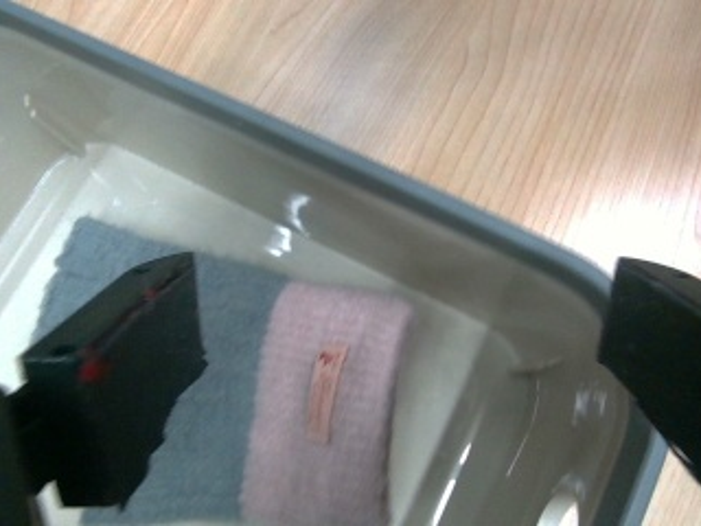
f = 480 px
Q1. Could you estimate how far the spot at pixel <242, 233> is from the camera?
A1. About 220 mm.

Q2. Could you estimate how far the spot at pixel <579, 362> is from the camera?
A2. About 151 mm.

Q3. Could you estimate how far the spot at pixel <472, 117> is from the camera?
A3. About 227 mm.

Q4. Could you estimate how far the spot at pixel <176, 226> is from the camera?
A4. About 223 mm.

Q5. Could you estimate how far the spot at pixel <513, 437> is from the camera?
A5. About 190 mm.

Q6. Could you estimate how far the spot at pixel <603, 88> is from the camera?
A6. About 224 mm.

